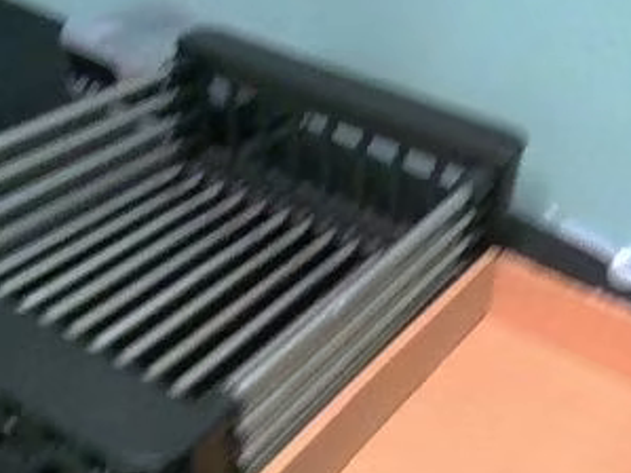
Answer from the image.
[request] what depth is the brown box seen at <596, 442> at
[reply] Approx. 35.7 centimeters
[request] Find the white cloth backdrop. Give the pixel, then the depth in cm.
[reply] I can't answer that: there isn't a white cloth backdrop in the photo.
